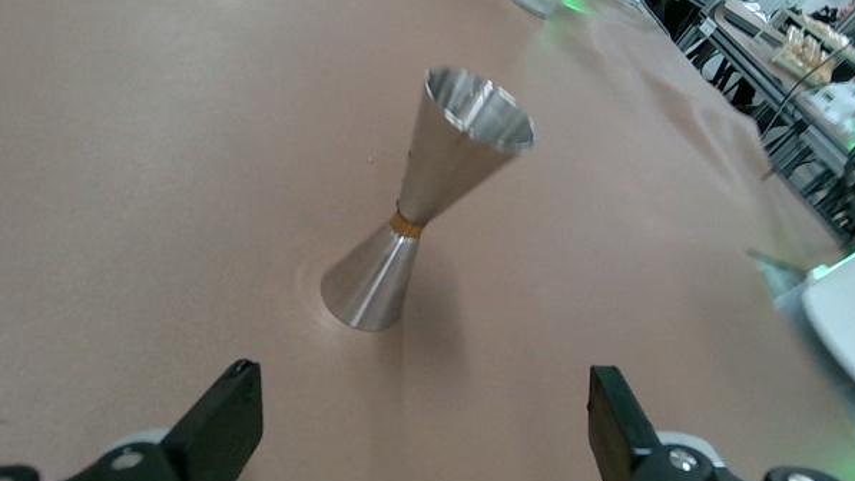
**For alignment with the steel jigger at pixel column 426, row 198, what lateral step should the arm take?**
0.005 m left

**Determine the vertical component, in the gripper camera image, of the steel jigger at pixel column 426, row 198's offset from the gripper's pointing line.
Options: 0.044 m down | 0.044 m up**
0.044 m up

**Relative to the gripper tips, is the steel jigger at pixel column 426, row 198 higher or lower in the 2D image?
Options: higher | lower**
higher

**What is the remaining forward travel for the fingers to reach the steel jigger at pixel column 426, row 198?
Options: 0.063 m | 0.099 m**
0.063 m

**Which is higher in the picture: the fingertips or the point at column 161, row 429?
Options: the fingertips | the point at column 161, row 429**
the fingertips

